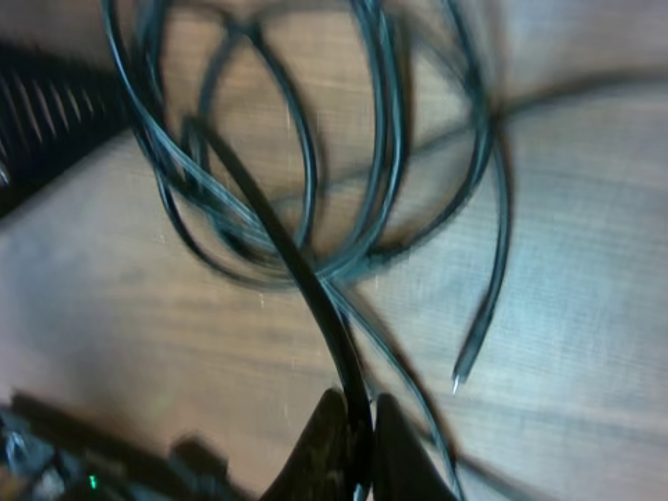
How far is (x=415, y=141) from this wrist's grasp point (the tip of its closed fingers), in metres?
0.096

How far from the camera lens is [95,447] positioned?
416 millimetres

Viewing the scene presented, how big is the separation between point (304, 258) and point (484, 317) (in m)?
0.082

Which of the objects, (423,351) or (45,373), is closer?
(423,351)

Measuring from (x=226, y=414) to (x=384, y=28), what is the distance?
0.262m

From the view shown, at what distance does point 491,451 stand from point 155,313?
208 millimetres

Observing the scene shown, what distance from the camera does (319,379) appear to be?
24.6 centimetres

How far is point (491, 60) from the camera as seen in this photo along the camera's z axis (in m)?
0.131

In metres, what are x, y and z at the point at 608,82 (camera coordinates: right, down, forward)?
(0.077, -0.047, 0.120)

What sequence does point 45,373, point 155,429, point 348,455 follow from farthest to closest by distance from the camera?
point 45,373
point 155,429
point 348,455

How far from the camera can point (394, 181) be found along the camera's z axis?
0.542 ft

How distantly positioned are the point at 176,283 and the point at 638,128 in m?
0.230

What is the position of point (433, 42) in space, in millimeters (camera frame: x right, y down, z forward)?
(31, -64, 136)

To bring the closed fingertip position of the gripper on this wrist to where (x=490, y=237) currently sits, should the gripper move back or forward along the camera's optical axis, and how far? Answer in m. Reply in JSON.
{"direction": "forward", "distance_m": 0.065}

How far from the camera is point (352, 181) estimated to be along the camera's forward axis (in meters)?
0.174

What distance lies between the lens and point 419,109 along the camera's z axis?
0.149m

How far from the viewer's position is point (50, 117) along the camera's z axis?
15.8 cm

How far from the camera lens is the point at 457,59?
0.136 metres

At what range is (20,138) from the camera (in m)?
0.151

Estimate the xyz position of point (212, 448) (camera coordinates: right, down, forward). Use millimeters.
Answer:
(-91, 149, 347)

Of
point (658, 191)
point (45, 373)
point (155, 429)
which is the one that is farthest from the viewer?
point (45, 373)

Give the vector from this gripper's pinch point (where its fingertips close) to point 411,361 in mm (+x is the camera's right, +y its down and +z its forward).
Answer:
(28, 17, 113)

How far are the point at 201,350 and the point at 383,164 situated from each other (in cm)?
18.1

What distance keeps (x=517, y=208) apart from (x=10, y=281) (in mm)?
368

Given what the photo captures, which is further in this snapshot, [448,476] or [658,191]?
[448,476]

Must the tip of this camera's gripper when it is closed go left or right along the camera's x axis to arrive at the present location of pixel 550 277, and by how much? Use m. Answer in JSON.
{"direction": "right", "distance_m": 0.070}

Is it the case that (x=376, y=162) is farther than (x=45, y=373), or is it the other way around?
(x=45, y=373)
